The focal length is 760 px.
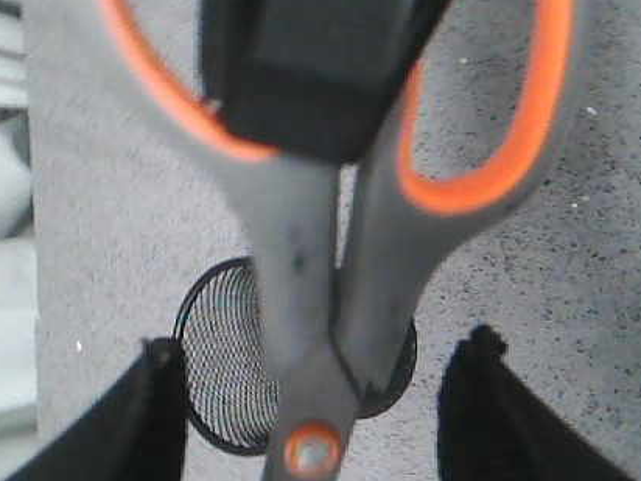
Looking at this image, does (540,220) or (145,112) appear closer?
(145,112)

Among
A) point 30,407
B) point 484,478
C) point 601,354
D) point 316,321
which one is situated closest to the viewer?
point 484,478

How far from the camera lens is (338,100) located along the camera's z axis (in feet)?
0.336

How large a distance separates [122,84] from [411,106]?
4.3 centimetres

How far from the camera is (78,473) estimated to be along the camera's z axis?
0.079 m

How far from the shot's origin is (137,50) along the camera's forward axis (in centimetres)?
11.3

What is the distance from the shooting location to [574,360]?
36.3cm

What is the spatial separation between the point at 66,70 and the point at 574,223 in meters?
0.403

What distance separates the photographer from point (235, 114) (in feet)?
0.353

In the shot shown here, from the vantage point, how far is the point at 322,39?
97mm

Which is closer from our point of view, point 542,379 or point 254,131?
point 254,131

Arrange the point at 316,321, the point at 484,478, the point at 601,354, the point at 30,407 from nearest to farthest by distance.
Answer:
the point at 484,478 → the point at 316,321 → the point at 601,354 → the point at 30,407

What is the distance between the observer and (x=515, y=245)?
1.251 ft

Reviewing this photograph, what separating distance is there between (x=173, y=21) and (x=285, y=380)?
0.442m

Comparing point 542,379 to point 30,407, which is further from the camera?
point 30,407

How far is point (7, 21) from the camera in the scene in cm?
64.4

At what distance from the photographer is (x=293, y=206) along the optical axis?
11.5cm

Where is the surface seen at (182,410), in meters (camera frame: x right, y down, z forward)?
(-0.022, 0.026, 0.123)

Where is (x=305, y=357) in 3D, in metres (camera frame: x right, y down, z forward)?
(-0.002, 0.019, 0.129)

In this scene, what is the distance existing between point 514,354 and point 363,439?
0.320 ft

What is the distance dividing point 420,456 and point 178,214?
0.726 feet

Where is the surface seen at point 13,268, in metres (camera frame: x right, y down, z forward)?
(-0.228, 0.020, 0.575)

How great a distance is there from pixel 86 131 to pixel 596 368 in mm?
391
